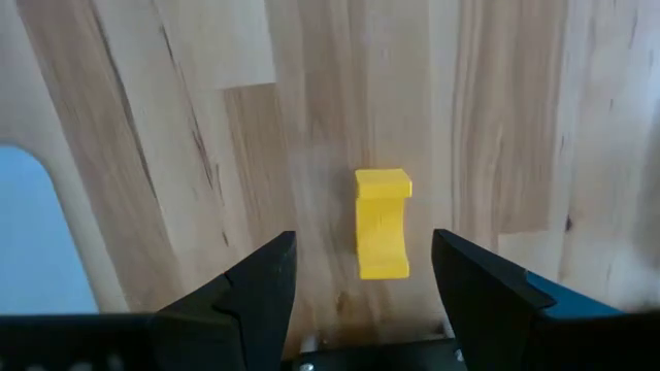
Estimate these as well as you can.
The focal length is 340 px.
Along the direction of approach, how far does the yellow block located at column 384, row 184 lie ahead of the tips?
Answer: Approx. 83mm.
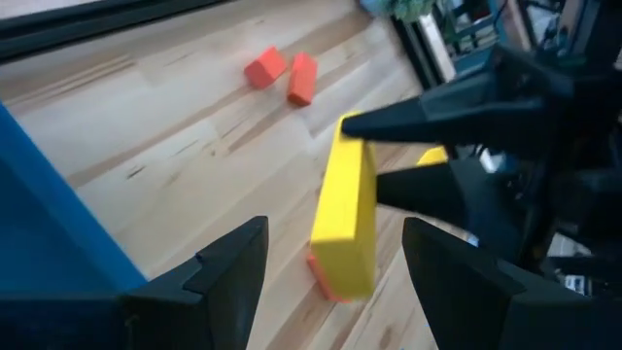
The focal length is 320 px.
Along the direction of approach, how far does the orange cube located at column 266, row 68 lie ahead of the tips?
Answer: Approx. 260mm.
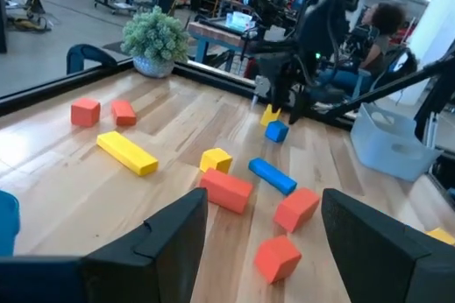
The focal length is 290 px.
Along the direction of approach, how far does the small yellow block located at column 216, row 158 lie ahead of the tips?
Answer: Approx. 268mm.
